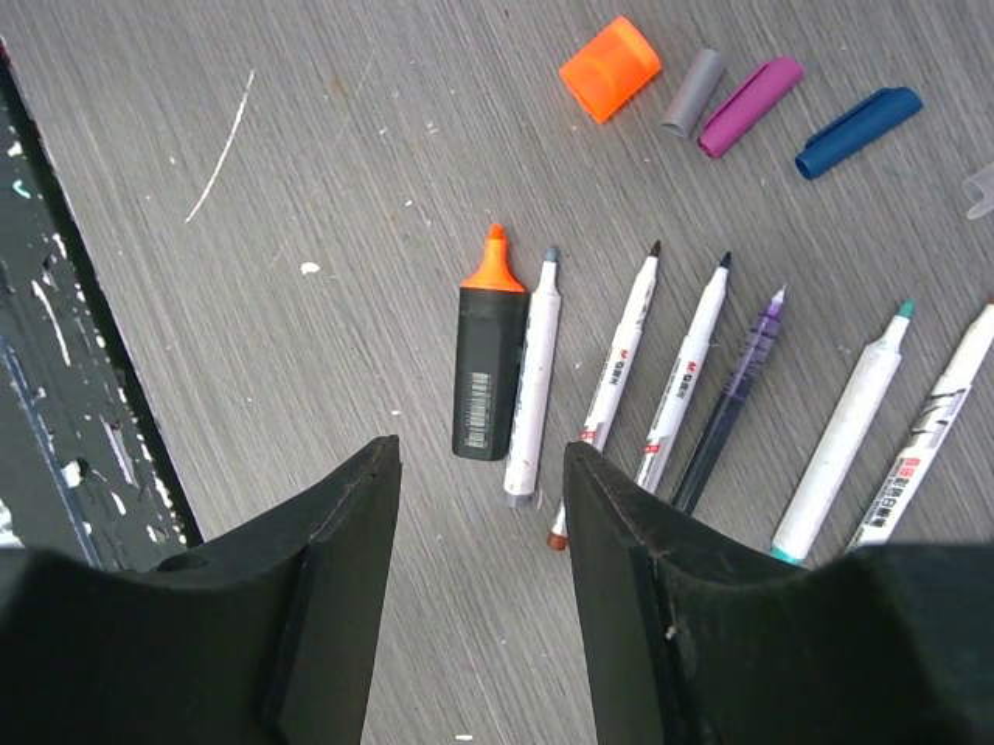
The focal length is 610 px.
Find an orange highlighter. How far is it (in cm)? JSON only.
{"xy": [491, 295], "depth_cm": 25.0}
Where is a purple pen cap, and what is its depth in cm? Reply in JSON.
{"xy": [774, 76], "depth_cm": 22.3}
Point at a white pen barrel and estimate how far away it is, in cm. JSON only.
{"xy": [875, 371], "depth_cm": 22.5}
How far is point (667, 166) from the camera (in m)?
0.24
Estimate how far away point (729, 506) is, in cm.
25.0
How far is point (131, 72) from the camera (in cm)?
30.2
